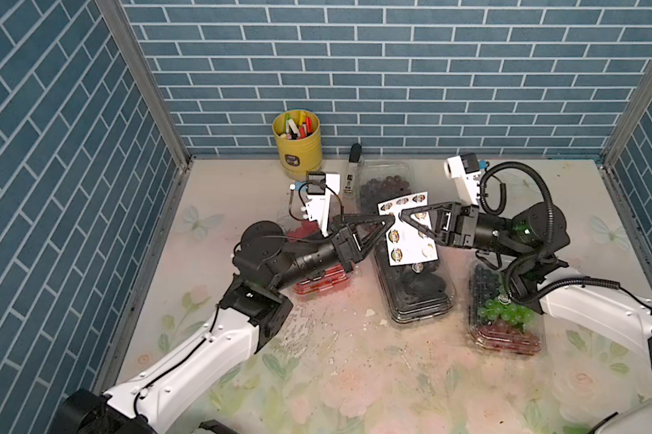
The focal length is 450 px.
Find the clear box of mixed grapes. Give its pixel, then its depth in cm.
(494, 323), 87.7 cm
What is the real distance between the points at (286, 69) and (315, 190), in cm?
53.8
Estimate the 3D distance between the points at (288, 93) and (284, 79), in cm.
4.0
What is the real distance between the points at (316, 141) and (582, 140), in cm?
71.9
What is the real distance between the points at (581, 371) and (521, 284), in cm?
35.1
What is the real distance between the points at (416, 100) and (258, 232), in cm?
67.9
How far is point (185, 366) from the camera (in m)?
0.489
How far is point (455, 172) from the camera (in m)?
0.679
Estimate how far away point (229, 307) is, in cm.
58.8
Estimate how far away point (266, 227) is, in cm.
58.3
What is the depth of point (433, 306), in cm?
85.9
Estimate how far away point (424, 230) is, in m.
0.666
